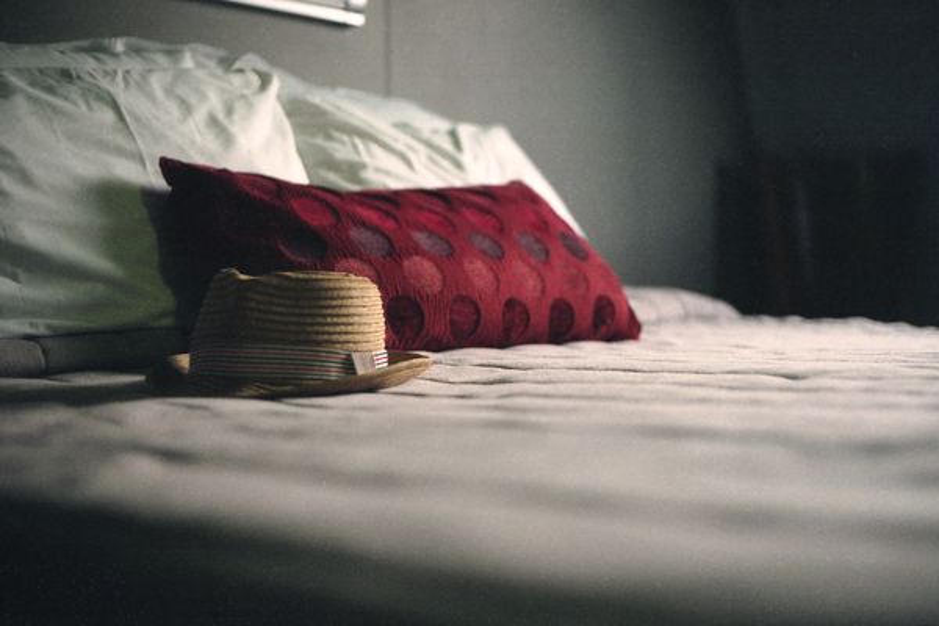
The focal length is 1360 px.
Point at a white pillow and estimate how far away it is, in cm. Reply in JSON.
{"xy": [406, 151], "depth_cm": 201.5}
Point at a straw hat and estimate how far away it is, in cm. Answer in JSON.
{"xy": [288, 338], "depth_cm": 127.0}
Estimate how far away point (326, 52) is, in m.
2.502
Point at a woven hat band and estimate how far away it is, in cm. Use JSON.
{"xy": [282, 362], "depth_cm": 126.7}
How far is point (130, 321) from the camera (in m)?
1.528
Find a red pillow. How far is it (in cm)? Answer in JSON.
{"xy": [413, 252], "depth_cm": 159.8}
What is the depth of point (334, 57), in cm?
251.8
